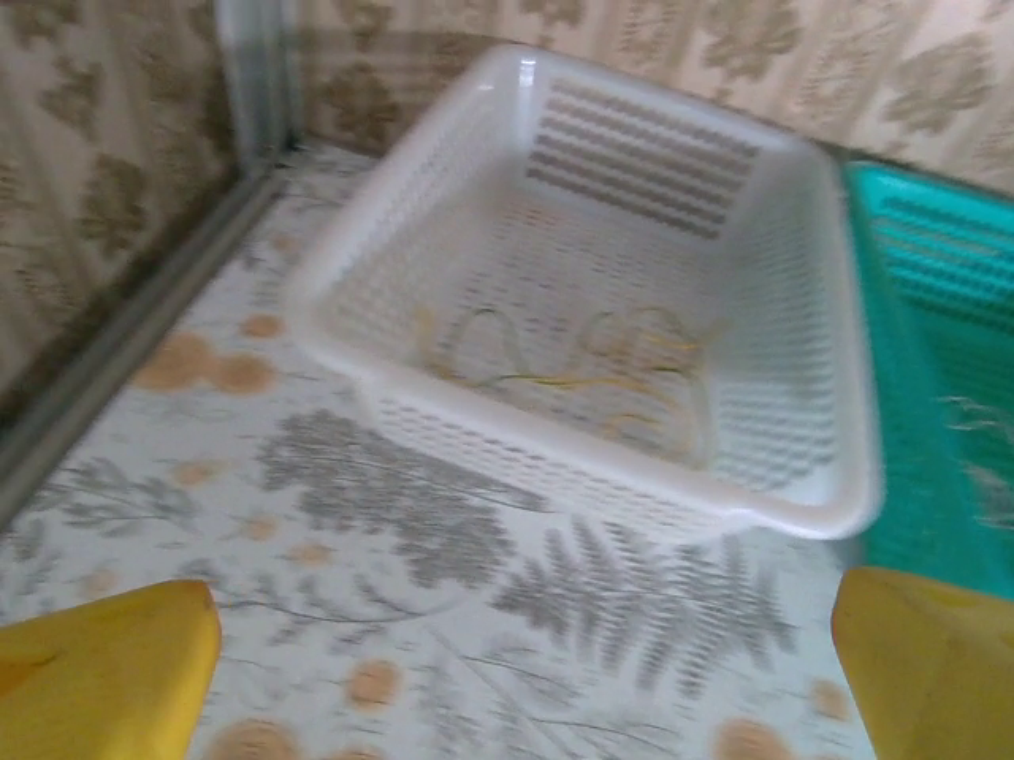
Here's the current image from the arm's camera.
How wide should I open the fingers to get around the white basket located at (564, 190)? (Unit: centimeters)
About 26.8 centimeters across.

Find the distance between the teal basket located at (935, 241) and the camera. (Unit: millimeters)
I'd say 473 millimeters.

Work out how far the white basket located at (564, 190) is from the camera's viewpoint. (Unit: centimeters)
It's about 51.5 centimeters away.

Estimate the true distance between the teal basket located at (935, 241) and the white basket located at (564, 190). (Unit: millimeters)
I get 291 millimeters.

